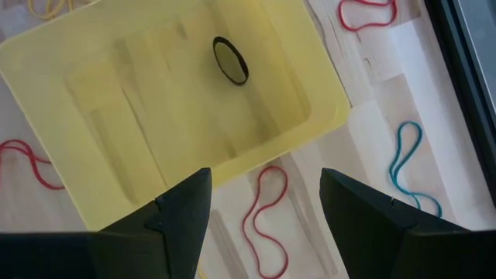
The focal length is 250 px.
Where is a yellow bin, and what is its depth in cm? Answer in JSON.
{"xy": [142, 117], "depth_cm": 27.5}
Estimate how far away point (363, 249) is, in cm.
7.5
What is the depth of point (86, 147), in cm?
27.2
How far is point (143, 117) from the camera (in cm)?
27.5
